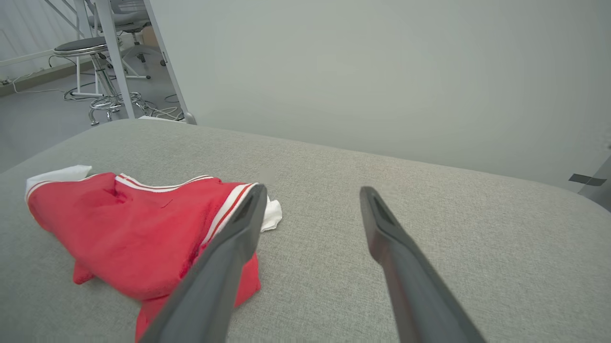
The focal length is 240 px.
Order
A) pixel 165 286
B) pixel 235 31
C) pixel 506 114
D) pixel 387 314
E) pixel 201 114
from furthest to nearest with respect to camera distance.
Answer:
1. pixel 201 114
2. pixel 235 31
3. pixel 506 114
4. pixel 387 314
5. pixel 165 286

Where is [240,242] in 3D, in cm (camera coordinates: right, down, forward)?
(-2.2, 2.4, 7.9)

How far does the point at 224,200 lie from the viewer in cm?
25.2

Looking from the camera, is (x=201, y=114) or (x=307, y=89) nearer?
(x=307, y=89)

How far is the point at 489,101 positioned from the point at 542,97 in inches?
3.46

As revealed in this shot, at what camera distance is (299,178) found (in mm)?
368

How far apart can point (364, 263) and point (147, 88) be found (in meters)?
2.28

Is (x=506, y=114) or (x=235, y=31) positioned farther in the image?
(x=235, y=31)

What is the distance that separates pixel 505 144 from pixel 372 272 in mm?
487

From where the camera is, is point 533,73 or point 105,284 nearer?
point 105,284

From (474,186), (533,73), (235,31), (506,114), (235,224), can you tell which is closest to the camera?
(235,224)

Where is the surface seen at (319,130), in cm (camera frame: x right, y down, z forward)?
(4.2, -11.7, 68.4)

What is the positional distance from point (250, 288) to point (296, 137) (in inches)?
22.02

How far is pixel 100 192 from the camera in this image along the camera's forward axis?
28.4cm

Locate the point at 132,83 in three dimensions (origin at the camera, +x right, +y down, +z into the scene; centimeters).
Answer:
(-155.5, -79.0, 205.5)

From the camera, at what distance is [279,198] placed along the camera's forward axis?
1.079 ft

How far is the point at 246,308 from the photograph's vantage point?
0.22 meters

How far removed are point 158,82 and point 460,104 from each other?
2.33 metres

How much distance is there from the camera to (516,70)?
42.5 cm

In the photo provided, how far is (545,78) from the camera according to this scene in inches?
16.20

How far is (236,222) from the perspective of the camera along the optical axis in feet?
0.28

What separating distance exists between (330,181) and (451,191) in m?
0.18

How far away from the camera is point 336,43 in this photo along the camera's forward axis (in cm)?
52.6
